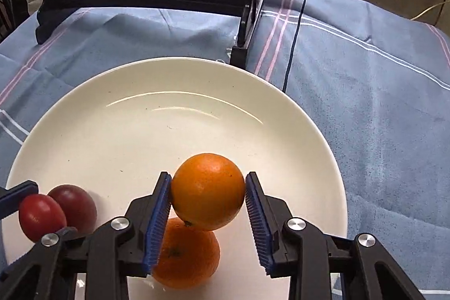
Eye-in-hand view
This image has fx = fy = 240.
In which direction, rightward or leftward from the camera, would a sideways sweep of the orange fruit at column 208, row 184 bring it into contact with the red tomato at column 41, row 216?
leftward

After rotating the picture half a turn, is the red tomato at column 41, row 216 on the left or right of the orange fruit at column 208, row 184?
right

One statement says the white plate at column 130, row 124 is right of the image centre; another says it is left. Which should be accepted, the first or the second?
the second

